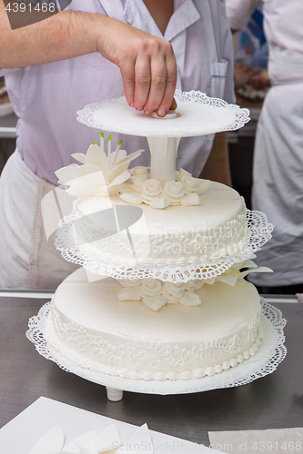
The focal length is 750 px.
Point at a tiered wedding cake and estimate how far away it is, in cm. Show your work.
Position in the image: (155, 265)
Edges: (144, 118), (163, 379)
Size in the image = sqrt((163 - 144)**2 + (379 - 118)**2) = 262 px
Physical size ~ 40.3 cm
Distance from the camera = focal length * physical size / size in the image = 750 * 40.3 / 262 = 115.4 cm
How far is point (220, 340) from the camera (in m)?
1.13
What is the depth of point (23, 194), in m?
1.51
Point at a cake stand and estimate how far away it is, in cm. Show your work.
Position in the image: (164, 170)
Edges: (175, 393), (177, 91)
Size in the image = sqrt((177 - 175)**2 + (393 - 91)**2) = 302 px
Physical size ~ 46.7 cm
Distance from the camera = focal length * physical size / size in the image = 750 * 46.7 / 302 = 116.0 cm
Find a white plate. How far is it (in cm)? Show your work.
Position in the image: (181, 125)
Edges: (77, 118), (248, 116)
Size in the image = sqrt((248 - 77)**2 + (118 - 116)**2) = 171 px
Physical size ~ 26.3 cm
Distance from the camera = focal length * physical size / size in the image = 750 * 26.3 / 171 = 115.4 cm
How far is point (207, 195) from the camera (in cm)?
121.0
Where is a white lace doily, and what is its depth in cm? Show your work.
Position in the image: (179, 386)
Edges: (46, 359), (283, 359)
Size in the image = 283 - 46 = 237 px
Physical size ~ 36.6 cm
Distance from the camera = focal length * physical size / size in the image = 750 * 36.6 / 237 = 115.8 cm
